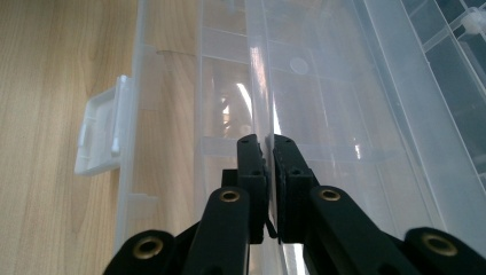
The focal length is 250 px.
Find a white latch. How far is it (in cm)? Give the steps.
Position in the image: (103, 126)
Endpoints: (95, 173), (109, 89)
Size in pixels = sqrt((109 - 95)^2 + (173 - 89)^2) = 85 px
Actual size ≈ 6.9 cm
Depth = focal length * actual size / size in pixels = 250 * 6.9 / 85 = 20.3 cm
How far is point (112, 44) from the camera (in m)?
0.304
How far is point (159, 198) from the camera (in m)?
0.251
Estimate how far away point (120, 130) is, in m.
0.171
